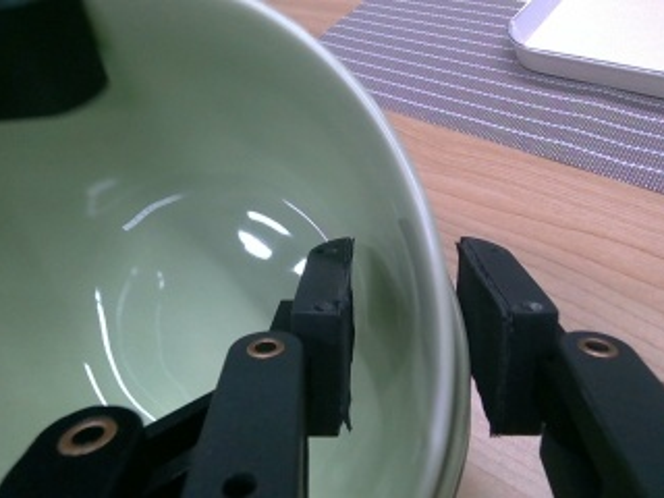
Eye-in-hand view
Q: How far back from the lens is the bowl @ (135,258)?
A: 0.177 m.
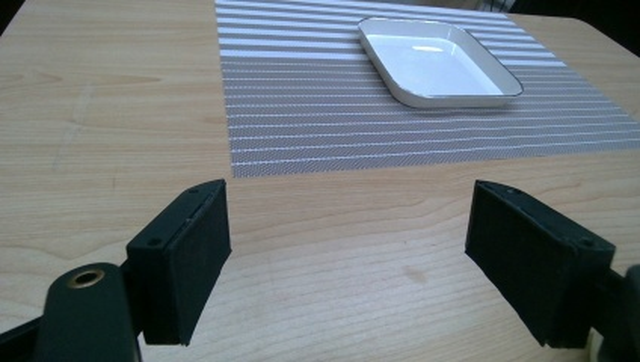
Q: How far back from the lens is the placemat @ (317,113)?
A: 0.280 m.
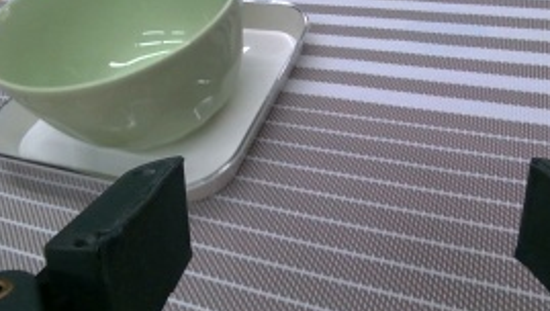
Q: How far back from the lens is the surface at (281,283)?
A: 0.178 m.
